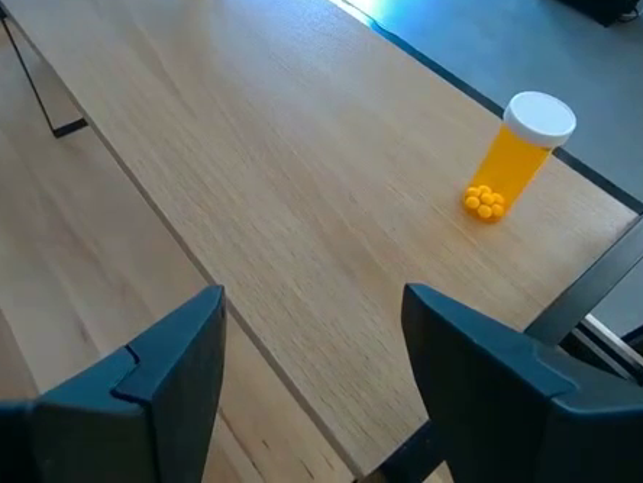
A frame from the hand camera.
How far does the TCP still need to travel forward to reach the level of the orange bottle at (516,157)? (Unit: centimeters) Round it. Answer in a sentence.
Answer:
The orange bottle at (516,157) lies ahead of the gripper tips, along the gripper axis, by 10 centimeters.
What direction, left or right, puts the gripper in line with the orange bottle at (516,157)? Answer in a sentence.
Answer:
To line up with the orange bottle at (516,157), the gripper must shift right.
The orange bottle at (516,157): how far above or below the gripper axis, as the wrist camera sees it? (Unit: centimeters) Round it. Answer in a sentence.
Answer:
For the arm to point straight at the orange bottle at (516,157), its up/down shift in the gripper's own frame is 1 centimeter up.
